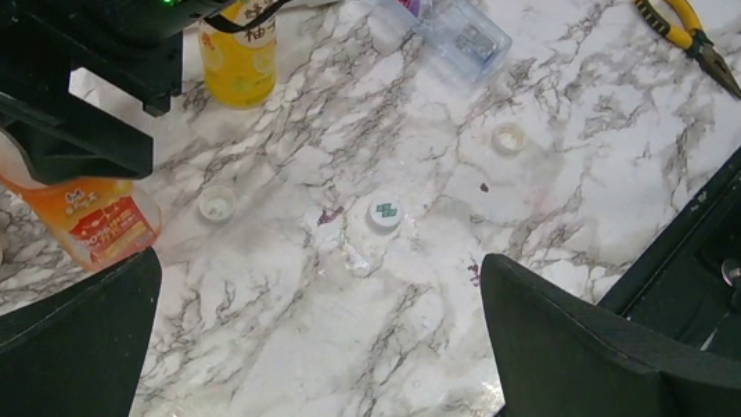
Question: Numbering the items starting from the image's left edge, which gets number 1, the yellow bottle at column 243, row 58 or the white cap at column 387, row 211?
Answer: the yellow bottle

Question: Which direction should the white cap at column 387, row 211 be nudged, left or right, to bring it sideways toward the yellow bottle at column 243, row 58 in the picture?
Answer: left

